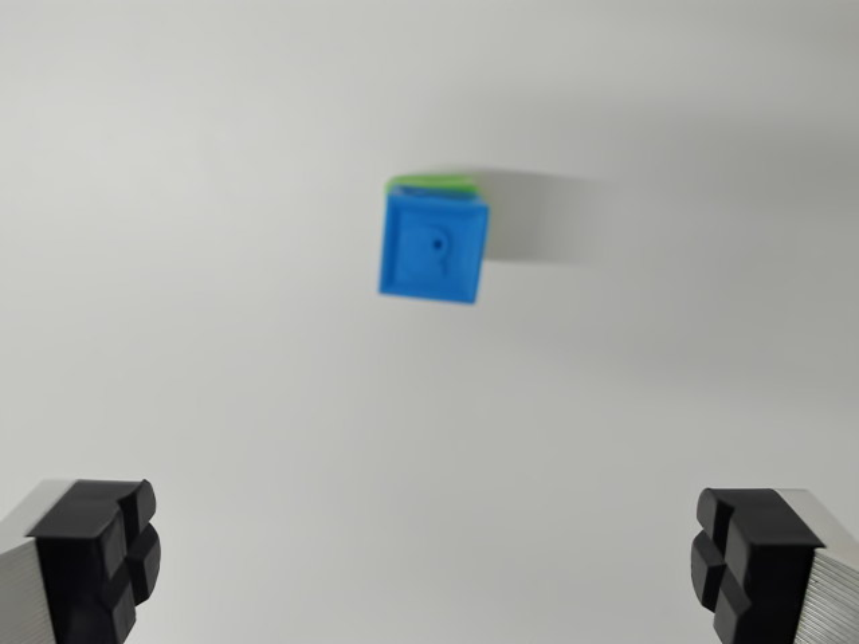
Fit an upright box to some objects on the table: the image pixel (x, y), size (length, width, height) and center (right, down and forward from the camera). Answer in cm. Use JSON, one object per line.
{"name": "blue and green block", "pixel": [436, 226], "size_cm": [6.1, 5.5, 10.3], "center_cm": [0.3, -5.6, 40.4]}

